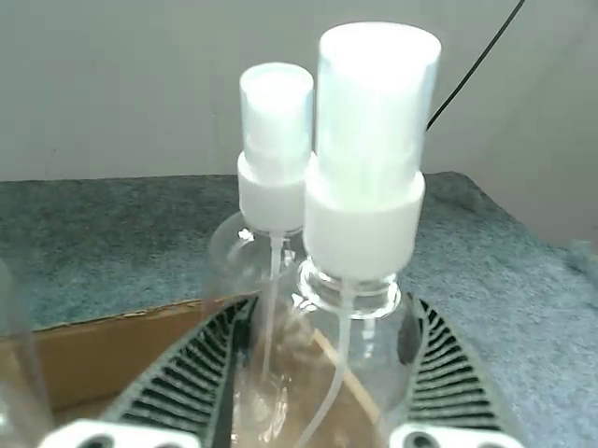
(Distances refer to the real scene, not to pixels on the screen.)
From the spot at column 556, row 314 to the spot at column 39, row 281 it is 31.9 centimeters.
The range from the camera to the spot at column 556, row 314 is 28.9 centimeters.
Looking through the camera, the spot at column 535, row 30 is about 40.9 centimeters away.
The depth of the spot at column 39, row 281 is 22.3 centimeters.
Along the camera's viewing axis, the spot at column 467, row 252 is 33.5 centimeters out.
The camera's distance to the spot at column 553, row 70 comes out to 44.9 centimeters.
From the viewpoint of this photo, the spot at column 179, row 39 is 29.1 centimeters away.
